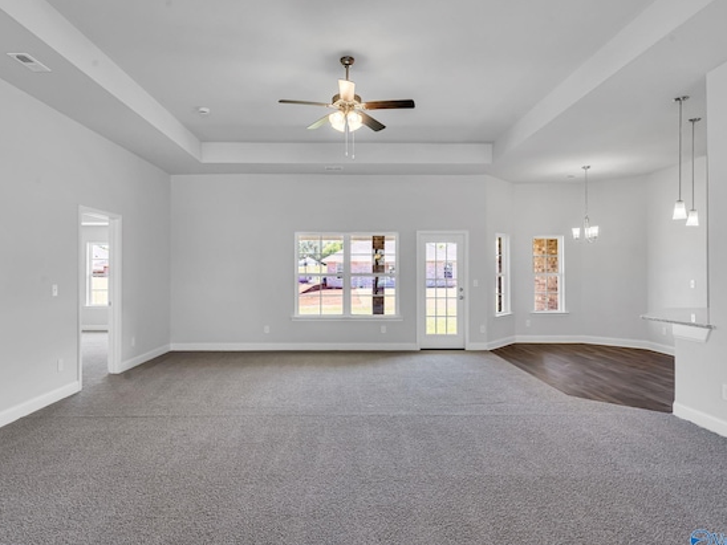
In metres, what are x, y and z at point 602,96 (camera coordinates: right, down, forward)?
(2.14, -1.58, 3.96)

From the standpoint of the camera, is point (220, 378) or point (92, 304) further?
point (92, 304)

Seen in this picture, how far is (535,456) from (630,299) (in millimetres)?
5666

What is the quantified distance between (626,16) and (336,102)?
2.22m

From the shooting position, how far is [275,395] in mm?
4310

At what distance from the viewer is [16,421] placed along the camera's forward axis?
3.51 m

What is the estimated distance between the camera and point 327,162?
20.3 ft

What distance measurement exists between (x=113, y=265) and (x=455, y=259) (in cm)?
496

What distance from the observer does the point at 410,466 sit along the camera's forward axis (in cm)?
278

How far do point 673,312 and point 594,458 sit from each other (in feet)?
6.91

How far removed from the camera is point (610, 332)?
759 cm

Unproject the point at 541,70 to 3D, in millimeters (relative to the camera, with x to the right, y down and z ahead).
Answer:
(1643, -1865, 4057)

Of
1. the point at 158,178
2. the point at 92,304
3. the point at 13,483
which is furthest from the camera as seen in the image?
the point at 92,304

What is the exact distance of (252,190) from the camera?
680 centimetres

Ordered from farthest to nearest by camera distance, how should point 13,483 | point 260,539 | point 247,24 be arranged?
point 247,24 > point 13,483 > point 260,539

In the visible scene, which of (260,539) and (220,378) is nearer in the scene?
(260,539)

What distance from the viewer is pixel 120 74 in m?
3.85

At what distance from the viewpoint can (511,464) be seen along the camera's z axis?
282cm

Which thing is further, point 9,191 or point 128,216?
point 128,216

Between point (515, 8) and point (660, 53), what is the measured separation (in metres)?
1.11

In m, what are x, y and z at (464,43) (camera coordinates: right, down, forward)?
(0.82, -1.86, 3.53)

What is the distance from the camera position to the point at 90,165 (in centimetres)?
467

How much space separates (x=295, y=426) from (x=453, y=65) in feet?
11.3
